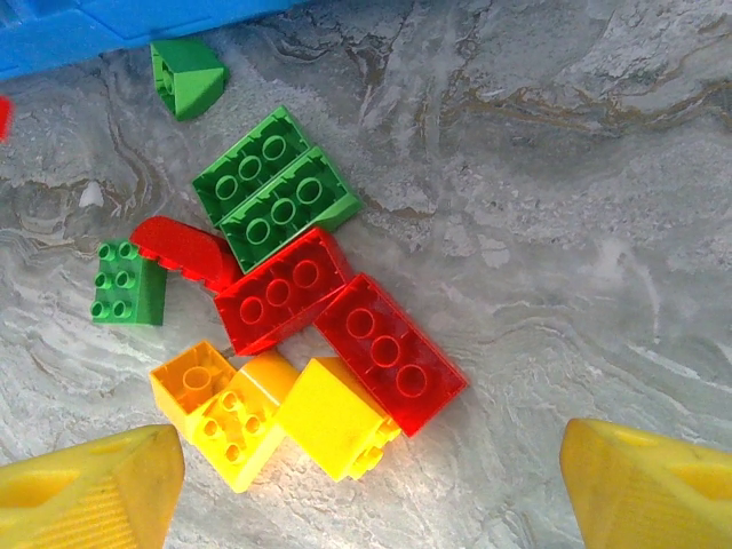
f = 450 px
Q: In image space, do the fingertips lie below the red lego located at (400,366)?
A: Yes
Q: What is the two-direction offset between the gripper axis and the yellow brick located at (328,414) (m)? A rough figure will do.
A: 0.02 m left; 0.05 m down
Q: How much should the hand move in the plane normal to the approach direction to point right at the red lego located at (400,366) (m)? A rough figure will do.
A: 0.01 m right; 0.04 m down
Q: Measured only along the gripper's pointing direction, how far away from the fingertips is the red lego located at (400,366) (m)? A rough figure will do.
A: Approx. 0.08 m
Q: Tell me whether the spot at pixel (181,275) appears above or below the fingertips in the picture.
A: Above
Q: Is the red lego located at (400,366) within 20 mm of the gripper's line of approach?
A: No
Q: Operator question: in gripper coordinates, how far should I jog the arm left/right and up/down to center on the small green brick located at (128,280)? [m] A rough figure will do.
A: 0.13 m left; 0.03 m down
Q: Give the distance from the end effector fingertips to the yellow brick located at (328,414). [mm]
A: Approx. 88 mm
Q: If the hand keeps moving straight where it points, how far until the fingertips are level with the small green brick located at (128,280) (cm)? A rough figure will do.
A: Approx. 14 cm
